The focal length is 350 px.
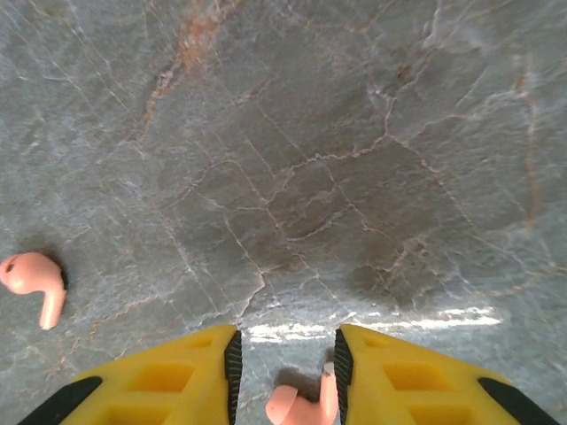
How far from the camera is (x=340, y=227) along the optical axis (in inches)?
4.00

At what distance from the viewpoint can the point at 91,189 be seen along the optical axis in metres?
0.119

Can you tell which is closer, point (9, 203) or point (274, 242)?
point (274, 242)

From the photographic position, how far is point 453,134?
0.289 ft

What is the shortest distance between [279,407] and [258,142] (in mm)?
88

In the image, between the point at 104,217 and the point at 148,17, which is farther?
the point at 104,217

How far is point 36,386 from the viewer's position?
0.155 m

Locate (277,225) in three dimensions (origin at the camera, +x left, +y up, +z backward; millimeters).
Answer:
(3, -5, -106)

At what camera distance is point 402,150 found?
9.2 centimetres

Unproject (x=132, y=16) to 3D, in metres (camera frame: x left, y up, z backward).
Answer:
(0.045, 0.056, -0.099)

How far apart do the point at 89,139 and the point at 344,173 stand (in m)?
0.084

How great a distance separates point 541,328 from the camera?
96mm

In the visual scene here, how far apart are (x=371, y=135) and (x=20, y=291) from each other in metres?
0.133

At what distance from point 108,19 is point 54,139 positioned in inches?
1.77

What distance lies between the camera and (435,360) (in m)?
0.069

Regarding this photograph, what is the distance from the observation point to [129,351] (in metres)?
0.136

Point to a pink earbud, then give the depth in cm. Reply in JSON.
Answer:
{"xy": [297, 403], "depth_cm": 11.7}

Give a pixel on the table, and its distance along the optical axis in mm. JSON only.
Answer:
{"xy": [353, 176], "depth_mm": 97}
